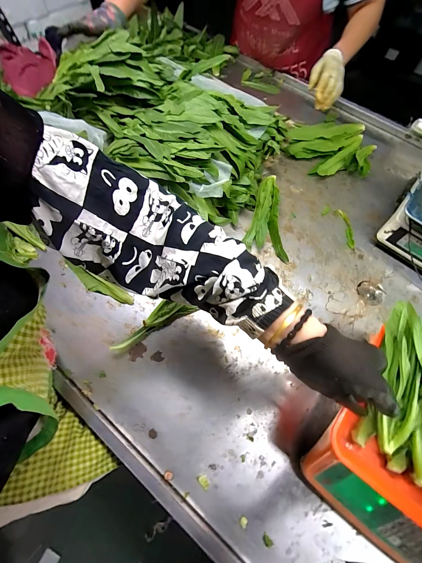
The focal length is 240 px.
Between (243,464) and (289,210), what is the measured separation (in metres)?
0.552

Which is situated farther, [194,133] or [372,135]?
[372,135]

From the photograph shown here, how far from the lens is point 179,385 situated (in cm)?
45.7

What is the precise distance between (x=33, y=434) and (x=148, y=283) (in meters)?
0.277

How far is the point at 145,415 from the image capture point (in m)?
0.436

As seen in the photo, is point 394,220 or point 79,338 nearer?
point 79,338

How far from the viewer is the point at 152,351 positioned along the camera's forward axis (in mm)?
478

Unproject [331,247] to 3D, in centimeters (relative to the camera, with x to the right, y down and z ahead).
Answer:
(28.8, -8.1, 58.2)

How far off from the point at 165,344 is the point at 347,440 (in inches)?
12.91

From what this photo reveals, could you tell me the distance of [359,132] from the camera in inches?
27.76

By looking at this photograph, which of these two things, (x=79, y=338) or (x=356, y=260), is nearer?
(x=79, y=338)

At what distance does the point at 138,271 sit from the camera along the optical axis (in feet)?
0.955

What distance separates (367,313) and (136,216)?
50.3 cm

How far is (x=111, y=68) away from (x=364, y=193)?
2.172ft

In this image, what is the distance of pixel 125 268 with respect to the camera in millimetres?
279

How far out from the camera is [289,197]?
0.640 m

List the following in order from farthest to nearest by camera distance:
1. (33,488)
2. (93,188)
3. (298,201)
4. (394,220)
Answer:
(298,201), (394,220), (33,488), (93,188)

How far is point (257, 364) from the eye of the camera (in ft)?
1.561

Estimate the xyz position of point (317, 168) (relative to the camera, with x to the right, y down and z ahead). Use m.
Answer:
(0.289, -0.309, 0.665)

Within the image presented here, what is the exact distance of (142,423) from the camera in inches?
16.92

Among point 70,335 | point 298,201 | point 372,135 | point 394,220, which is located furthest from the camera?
point 372,135

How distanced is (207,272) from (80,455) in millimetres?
387

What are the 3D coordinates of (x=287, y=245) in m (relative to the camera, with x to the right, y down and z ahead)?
(0.180, -0.085, 0.570)
